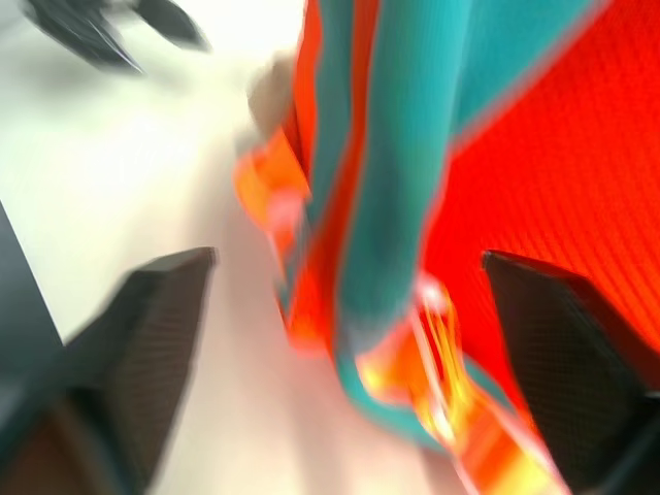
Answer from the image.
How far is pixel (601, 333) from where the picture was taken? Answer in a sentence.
Measured from the camera, pixel (601, 333) is 65 millimeters away.
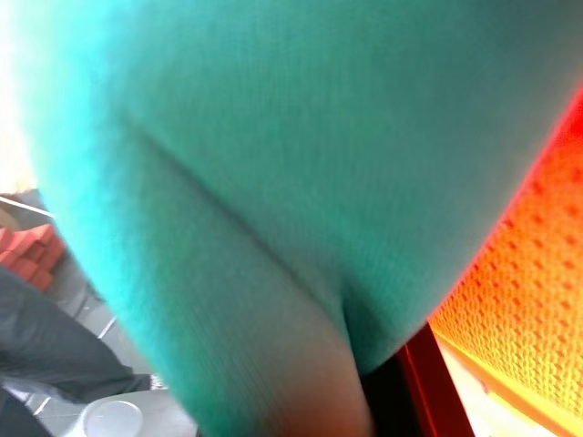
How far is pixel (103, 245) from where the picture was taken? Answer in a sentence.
Measured from the camera, pixel (103, 245) is 57 millimeters away.
